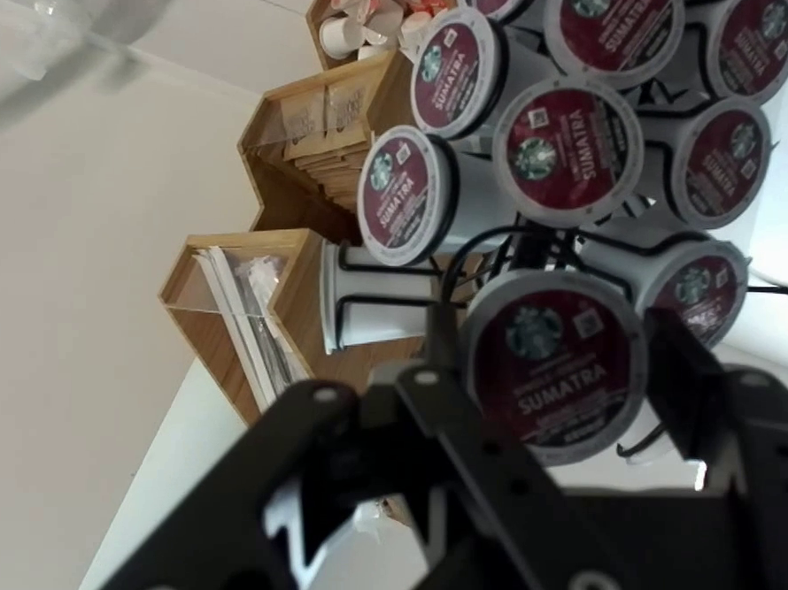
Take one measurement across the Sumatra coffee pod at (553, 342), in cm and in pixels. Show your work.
Actual size ≈ 4.6 cm
Endpoints: (553, 271), (553, 465)
Size in pixels = 465 - 271 = 194 px
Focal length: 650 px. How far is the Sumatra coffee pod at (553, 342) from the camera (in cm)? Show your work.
Distance = focal length · actual size / size in pixels = 650 · 4.6 / 194 = 15.4 cm
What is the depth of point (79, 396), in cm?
54.7
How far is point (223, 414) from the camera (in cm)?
56.1
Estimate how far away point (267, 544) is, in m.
0.09
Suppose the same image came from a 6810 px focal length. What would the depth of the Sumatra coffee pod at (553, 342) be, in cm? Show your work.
Distance = focal length · actual size / size in pixels = 6810 · 4.6 / 194 = 161.5 cm
